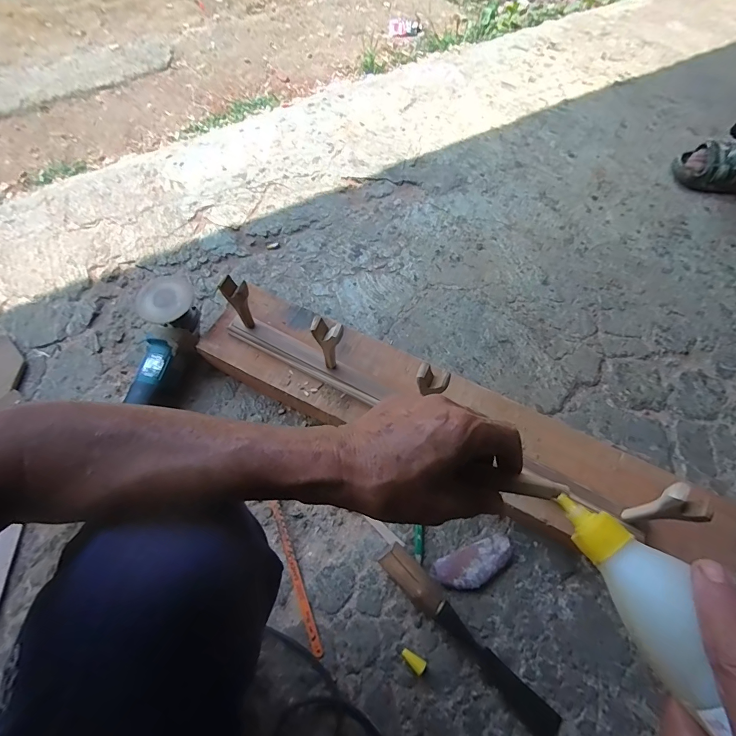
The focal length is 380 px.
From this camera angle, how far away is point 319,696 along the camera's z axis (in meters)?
0.479

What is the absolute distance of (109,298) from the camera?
29.31 inches

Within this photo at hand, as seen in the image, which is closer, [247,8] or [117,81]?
[117,81]

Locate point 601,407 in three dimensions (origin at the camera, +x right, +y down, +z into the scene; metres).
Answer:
(0.399, 0.068, 0.665)

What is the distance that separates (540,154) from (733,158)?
38.6 centimetres

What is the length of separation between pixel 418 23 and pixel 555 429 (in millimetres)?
1496

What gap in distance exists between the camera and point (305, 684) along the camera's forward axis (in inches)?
19.05

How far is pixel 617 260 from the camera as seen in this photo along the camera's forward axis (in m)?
0.802

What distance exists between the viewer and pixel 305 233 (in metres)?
0.821

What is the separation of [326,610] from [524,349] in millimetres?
535

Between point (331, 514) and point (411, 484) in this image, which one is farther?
point (331, 514)

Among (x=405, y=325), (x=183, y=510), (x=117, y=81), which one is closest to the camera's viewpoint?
(x=183, y=510)

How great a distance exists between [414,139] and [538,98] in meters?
0.377

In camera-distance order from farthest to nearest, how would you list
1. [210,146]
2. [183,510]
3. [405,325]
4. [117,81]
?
[117,81] → [210,146] → [405,325] → [183,510]

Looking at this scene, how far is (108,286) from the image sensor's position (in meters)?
0.756

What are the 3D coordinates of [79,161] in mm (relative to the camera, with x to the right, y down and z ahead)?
(-770, -551, 1024)

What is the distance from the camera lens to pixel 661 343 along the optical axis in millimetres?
719

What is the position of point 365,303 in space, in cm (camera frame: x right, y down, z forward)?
(-0.5, -12.4, 74.8)

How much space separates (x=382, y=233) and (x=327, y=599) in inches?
26.93

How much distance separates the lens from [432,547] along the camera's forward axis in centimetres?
55.9

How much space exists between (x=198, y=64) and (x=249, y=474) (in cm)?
154.5

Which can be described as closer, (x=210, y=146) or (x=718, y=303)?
(x=718, y=303)

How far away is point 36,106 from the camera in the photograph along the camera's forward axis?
43.87 inches
